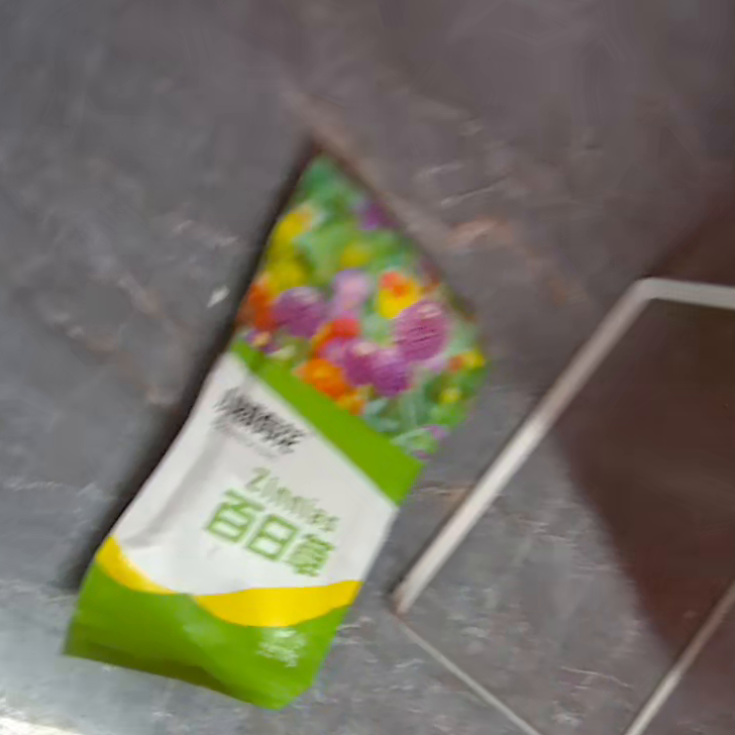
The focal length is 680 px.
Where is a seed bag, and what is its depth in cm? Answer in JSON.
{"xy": [234, 558], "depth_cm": 25.8}
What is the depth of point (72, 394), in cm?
21.5
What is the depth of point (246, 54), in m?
0.212
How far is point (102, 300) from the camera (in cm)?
21.2
